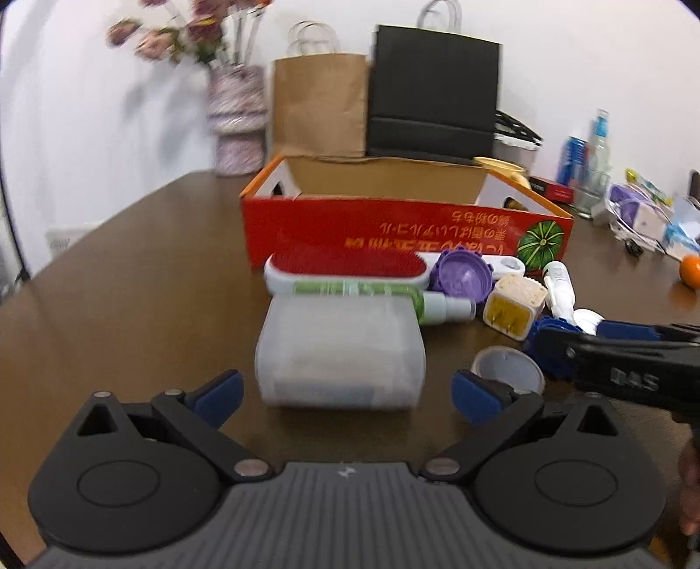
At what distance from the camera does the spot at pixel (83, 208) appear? 79.5 centimeters.
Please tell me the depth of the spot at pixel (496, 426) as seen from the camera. 7.3 centimeters.
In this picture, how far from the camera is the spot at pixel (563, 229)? 28.4 centimeters.
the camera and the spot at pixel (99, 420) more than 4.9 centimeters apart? Yep.
